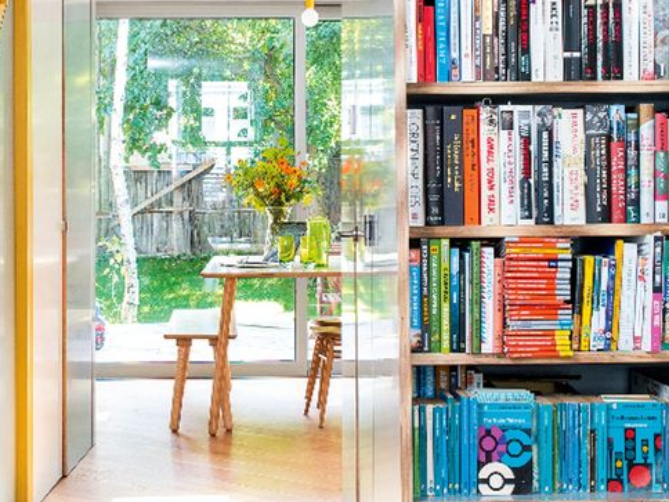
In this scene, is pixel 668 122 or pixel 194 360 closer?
pixel 668 122

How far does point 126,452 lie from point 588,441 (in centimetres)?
339

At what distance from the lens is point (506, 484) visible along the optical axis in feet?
8.72

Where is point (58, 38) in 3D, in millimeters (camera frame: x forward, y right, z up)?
(4905, -1052, 812)

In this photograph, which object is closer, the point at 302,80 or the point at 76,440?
the point at 76,440

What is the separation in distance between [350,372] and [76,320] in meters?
1.51

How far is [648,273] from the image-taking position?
268 cm

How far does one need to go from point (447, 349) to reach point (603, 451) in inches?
15.1

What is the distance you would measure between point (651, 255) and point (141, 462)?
3.32m

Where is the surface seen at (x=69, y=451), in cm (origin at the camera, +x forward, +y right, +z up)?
(533, -108, -82)

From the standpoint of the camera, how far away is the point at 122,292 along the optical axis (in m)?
7.85

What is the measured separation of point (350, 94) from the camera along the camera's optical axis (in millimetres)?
3878

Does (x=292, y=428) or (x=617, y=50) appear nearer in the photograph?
(x=617, y=50)

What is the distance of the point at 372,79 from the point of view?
10.1 ft

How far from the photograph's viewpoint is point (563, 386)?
294 cm

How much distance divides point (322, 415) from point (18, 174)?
7.96ft

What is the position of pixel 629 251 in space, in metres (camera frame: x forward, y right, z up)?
(2.69, 0.61, 0.00)

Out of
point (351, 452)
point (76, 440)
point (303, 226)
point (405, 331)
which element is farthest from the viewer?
point (303, 226)

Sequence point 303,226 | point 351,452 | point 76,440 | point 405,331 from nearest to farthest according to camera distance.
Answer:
point 405,331 < point 351,452 < point 76,440 < point 303,226

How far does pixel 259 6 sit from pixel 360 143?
438 cm

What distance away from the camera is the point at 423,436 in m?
2.66

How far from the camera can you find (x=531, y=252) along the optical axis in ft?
8.71

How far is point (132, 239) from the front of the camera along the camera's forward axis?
7841 millimetres
